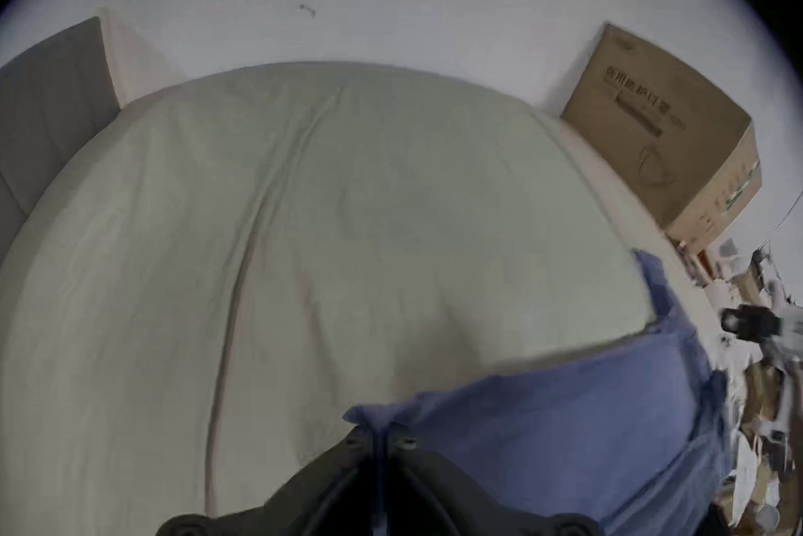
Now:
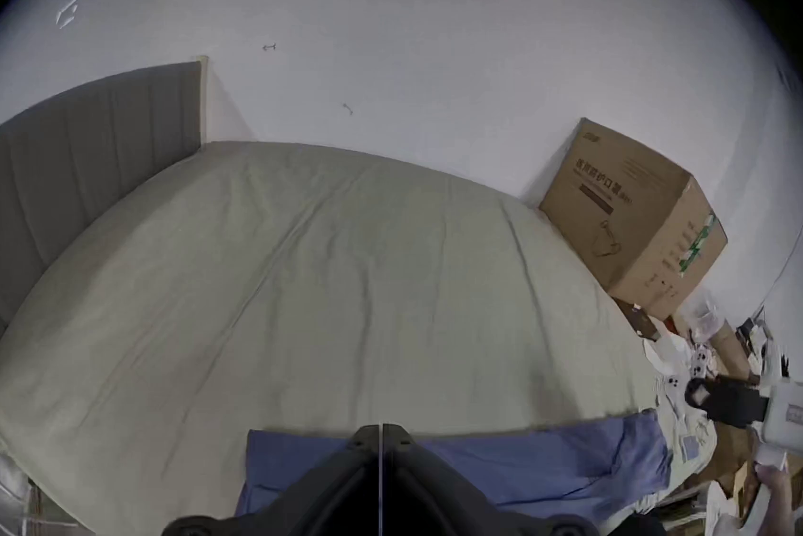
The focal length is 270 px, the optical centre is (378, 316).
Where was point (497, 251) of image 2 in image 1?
[567, 185]
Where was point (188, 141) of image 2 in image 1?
[99, 112]
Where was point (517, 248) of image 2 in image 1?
[580, 177]
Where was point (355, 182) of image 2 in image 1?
[342, 95]
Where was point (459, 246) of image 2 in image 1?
[529, 181]
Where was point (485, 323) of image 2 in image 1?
[609, 324]
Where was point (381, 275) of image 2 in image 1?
[456, 263]
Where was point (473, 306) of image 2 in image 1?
[590, 295]
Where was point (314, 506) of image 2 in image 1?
on the gripper
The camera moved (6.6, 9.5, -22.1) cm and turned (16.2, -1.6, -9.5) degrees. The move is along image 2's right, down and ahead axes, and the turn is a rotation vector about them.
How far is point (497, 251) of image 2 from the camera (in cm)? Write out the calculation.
In image 1: (567, 185)
Lens distortion: too large to triangulate
Depth by eye ~ 59.6 cm
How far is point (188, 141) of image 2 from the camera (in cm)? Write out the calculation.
In image 1: (99, 112)
Lens distortion: too large to triangulate
Depth by eye ~ 69.2 cm
